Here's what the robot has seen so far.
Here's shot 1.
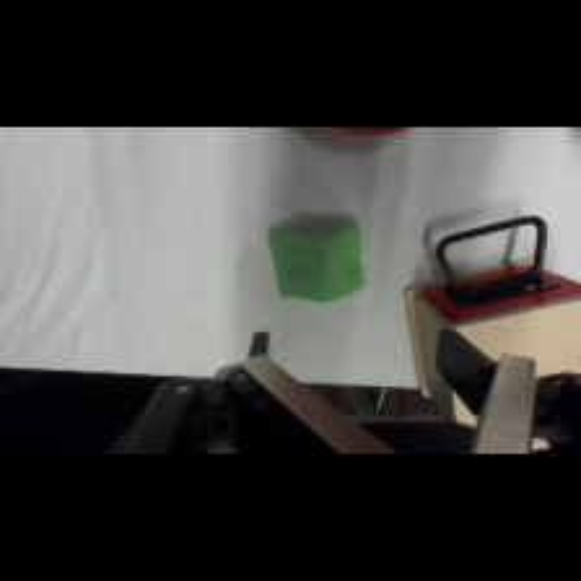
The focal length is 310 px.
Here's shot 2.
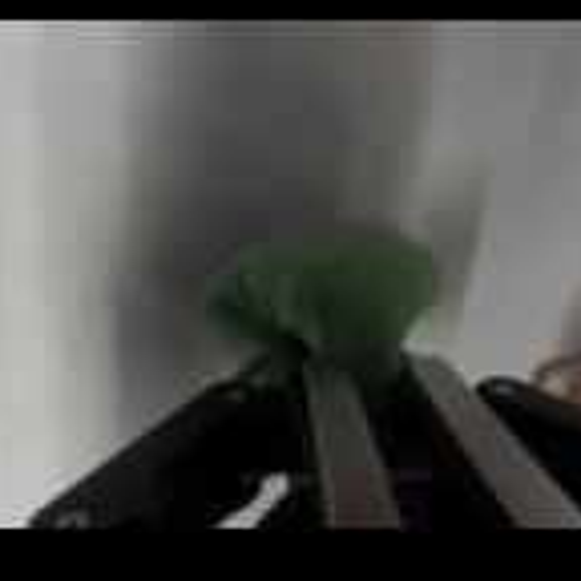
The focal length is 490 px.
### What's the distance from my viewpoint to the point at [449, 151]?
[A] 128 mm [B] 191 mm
B

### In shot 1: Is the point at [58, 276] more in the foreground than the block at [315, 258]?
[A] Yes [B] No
B

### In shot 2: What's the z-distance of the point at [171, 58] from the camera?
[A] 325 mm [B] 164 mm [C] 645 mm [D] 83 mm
B

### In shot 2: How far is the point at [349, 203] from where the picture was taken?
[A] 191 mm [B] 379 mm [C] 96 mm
A

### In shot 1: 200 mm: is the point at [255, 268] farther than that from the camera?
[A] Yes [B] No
A

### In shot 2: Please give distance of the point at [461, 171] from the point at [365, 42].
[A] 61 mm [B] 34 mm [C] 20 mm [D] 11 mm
A

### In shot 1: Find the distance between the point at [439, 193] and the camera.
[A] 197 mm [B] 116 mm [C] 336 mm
C

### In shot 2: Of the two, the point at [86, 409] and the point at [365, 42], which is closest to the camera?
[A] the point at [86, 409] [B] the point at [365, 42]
B

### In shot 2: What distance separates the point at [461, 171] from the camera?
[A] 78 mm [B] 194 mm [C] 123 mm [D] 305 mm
B

